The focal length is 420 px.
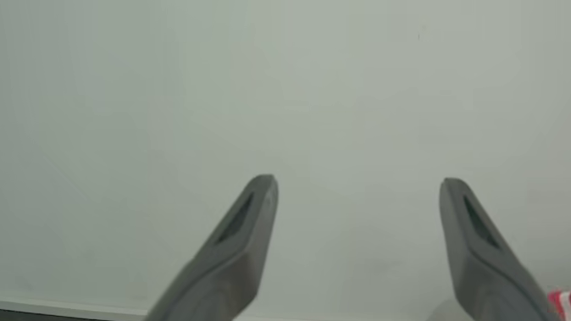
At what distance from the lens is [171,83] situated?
0.692 meters

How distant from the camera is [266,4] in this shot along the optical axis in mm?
608

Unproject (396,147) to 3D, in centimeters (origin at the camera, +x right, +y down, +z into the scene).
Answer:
(16.7, -2.0, 62.1)

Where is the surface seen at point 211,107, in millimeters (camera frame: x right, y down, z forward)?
(-115, -83, 687)

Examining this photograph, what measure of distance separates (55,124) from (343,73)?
50.6 centimetres

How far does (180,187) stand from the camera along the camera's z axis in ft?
2.474

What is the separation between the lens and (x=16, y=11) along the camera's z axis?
2.390 feet

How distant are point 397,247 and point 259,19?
1.383 ft

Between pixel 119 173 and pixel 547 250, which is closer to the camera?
pixel 547 250

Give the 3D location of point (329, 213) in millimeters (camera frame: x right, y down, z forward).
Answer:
(73, 87, 691)

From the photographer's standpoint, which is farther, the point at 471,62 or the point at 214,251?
the point at 471,62

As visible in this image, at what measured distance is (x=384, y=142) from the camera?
625mm

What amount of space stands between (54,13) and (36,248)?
0.459 metres

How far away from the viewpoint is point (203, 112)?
0.693 m

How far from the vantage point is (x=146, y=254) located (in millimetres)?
825

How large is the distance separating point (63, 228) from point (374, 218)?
1.928ft

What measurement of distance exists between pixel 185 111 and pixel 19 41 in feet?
0.964

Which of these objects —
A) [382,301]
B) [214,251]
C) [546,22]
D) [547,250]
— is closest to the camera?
[214,251]

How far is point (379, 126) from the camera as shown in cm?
61.7

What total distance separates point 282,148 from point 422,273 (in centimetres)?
31.8

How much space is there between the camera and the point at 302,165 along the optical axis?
2.217 feet

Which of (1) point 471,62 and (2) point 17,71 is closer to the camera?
(1) point 471,62

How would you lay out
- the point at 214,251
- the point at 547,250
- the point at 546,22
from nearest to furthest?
1. the point at 214,251
2. the point at 546,22
3. the point at 547,250
